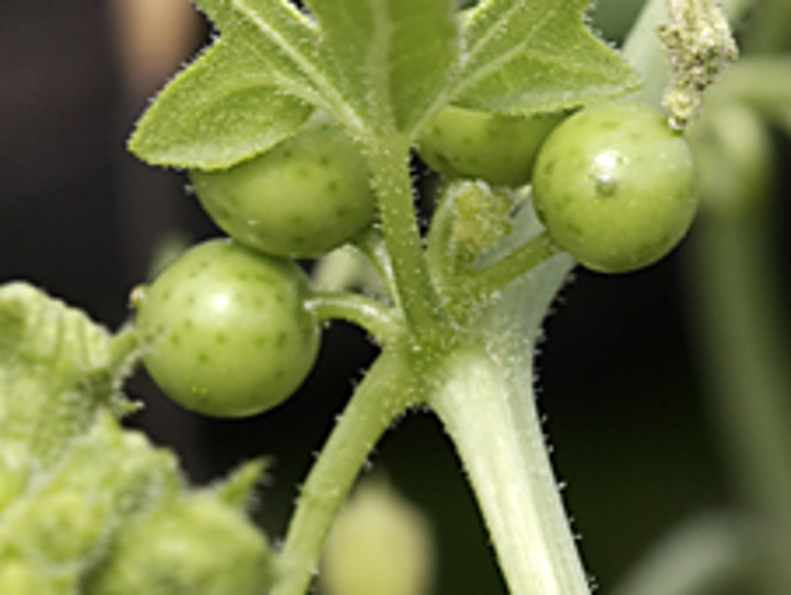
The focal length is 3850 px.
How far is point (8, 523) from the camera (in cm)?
10.6
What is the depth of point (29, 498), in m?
0.107
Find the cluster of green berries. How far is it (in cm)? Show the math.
Position in the image: (327, 201)
Opposite edges: (138, 320), (684, 138)
Apparent size = √((684 − 138)² + (320 − 138)²) = 576 px
Physical size ≈ 1.8 cm
Depth = focal length × physical size ÷ apparent size = 3850 × 1.8 ÷ 576 = 12.0 cm
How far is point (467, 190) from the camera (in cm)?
12.2
